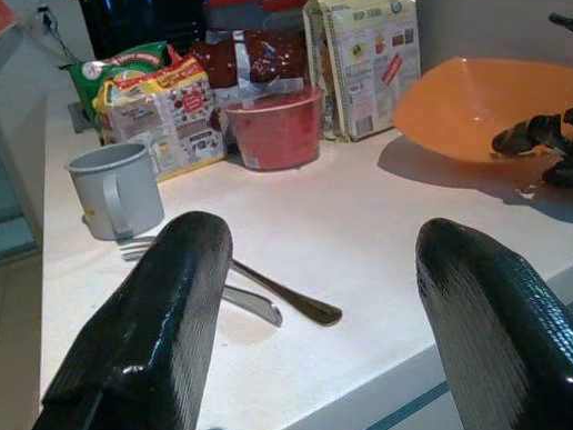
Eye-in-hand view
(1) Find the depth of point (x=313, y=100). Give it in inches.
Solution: About 20.9 in.
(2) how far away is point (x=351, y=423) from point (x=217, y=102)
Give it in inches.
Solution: About 18.1 in.
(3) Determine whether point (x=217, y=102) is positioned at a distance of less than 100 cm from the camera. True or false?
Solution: True.
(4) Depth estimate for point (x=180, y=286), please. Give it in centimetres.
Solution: About 7.1 cm.
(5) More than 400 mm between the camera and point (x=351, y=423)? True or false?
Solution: False.
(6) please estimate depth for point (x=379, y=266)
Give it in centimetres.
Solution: About 33.7 cm.
